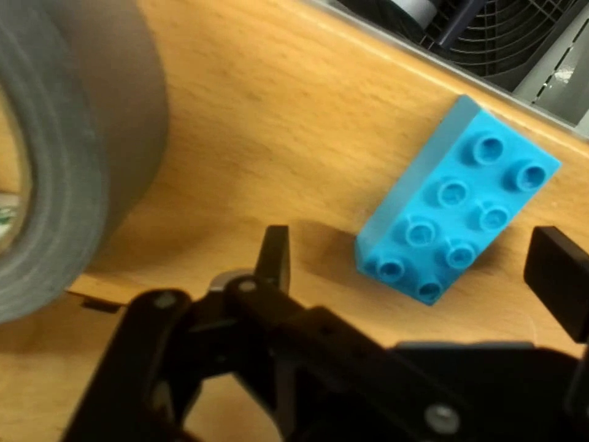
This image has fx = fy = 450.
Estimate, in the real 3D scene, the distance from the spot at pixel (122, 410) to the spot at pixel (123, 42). 100 mm
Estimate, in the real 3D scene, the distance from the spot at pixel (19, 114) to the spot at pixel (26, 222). 32 mm
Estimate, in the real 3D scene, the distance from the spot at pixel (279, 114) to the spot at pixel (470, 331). 131 mm
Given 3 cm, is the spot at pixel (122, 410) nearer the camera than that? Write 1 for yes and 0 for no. 0
